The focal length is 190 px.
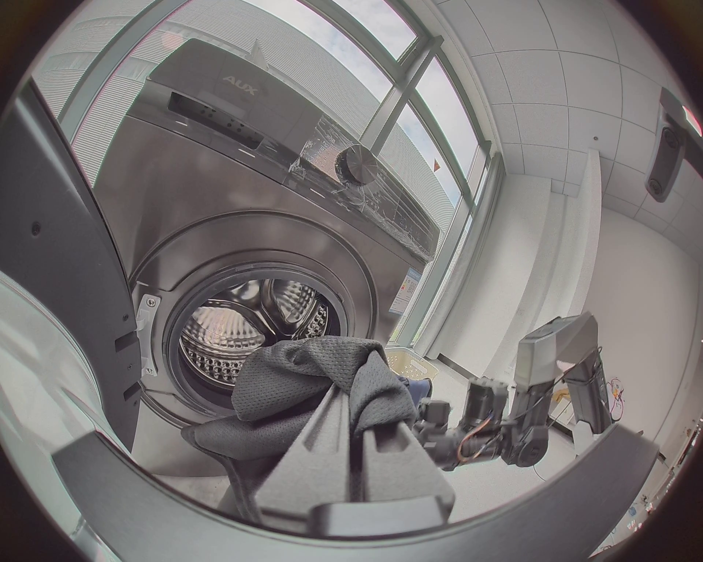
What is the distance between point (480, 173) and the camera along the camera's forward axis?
1956 millimetres

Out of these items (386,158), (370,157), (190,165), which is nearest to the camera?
(190,165)

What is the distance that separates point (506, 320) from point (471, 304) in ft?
1.564

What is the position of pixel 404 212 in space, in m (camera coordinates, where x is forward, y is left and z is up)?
(0.334, -0.098, 0.127)

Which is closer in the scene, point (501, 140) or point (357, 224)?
point (357, 224)

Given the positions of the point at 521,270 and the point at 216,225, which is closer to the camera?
the point at 216,225

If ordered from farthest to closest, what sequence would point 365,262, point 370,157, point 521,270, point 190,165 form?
point 521,270
point 365,262
point 370,157
point 190,165

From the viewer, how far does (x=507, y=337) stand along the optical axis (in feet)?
6.121

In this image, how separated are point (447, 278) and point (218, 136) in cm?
235.6

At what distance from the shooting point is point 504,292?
1.882 m

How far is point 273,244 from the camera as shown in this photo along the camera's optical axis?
23.7cm

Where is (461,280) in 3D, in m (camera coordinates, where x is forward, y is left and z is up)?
(2.034, -1.287, 0.003)

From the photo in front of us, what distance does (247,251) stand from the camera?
221 mm

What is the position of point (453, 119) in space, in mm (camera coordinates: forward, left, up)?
(1403, -1026, 1634)

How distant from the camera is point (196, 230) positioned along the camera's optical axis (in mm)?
172

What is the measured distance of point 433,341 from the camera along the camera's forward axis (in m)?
2.202

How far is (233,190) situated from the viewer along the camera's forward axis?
177 millimetres

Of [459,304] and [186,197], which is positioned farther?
[459,304]

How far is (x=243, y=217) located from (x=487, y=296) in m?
2.545

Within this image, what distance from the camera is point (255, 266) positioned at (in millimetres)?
228

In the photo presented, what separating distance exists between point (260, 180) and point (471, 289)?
2.536 metres

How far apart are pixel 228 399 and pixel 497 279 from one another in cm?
262.5

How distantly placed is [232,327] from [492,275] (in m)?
2.576
